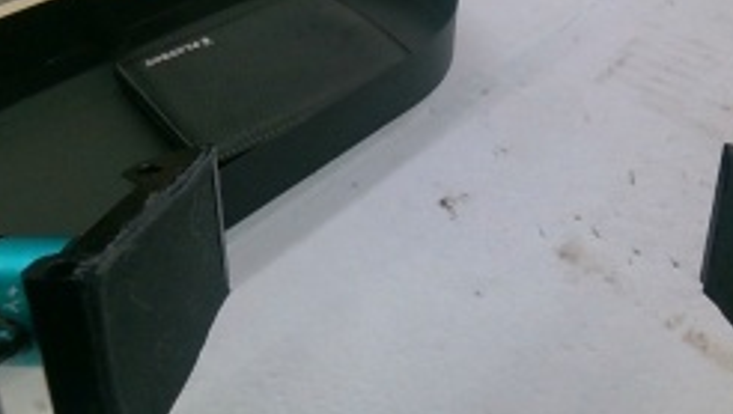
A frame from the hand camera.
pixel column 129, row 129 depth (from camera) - 0.292 meters.
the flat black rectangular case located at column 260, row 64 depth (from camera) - 0.300 meters.
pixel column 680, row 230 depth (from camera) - 0.242 meters.
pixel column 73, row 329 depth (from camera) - 0.069 meters.
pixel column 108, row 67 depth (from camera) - 0.324 meters.
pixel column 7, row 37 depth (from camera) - 0.306 meters.
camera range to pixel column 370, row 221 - 0.252 meters.
